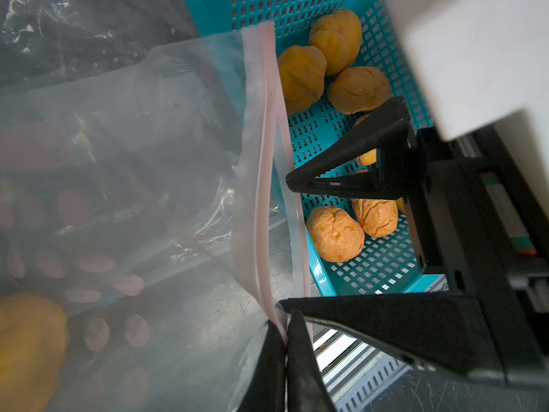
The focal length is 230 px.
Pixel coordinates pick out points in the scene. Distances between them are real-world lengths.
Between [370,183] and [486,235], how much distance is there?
78 millimetres

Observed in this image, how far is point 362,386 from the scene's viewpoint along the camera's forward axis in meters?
0.345

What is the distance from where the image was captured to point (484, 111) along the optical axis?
4.7 centimetres

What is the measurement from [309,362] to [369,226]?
9.97 inches

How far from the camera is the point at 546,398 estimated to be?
18.10 inches

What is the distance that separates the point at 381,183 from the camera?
0.458 feet

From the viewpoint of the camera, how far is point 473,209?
0.077 metres

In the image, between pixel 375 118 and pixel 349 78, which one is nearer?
pixel 375 118

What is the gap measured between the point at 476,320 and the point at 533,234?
3.2 centimetres

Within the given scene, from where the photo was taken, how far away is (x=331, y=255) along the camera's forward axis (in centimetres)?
27.7

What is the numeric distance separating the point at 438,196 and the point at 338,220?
18.4 cm

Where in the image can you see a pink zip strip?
(266, 199)

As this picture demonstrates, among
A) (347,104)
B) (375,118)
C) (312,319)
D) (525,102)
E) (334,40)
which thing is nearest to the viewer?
(525,102)

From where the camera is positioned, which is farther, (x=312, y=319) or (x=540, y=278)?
(x=312, y=319)

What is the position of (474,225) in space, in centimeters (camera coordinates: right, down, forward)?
(6.8, 0.6, 7.5)

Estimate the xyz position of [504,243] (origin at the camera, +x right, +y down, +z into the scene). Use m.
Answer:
(0.074, 0.011, 0.070)

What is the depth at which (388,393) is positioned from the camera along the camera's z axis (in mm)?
357

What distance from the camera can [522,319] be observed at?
0.202 ft
